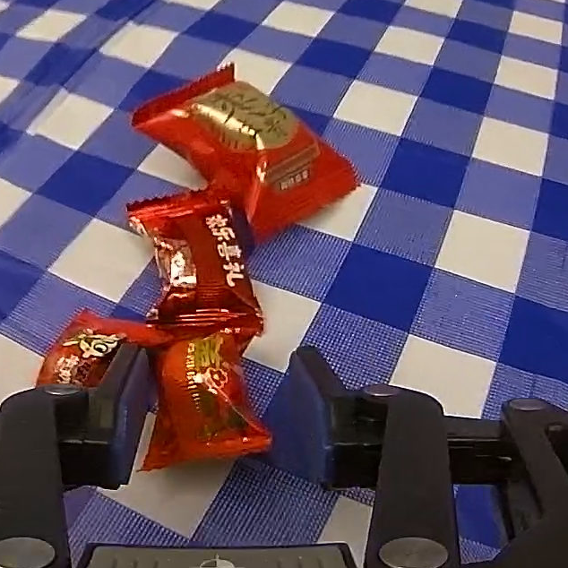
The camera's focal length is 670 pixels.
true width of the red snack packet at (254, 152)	3.6 cm
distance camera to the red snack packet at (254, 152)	21.1 cm
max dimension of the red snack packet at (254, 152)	6.4 cm
